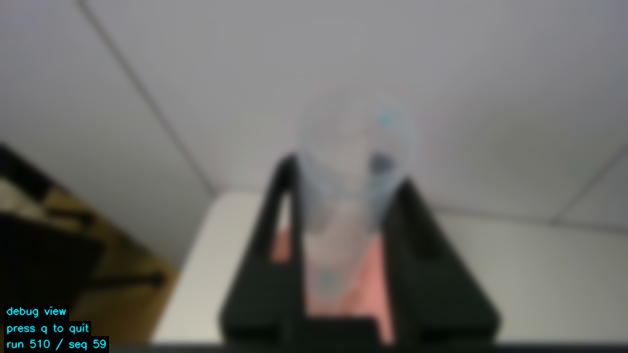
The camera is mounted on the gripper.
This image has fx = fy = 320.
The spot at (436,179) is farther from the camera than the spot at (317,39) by 0.094 metres.
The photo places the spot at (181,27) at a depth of 0.230 metres.
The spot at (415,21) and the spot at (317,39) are 0.064 metres apart.
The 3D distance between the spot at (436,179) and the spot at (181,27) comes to 0.258 metres.
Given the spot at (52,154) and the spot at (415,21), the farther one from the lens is the spot at (52,154).
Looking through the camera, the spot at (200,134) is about 0.332 metres away.
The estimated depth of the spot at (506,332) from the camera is 0.280 metres.
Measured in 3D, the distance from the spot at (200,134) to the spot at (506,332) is 0.347 metres.
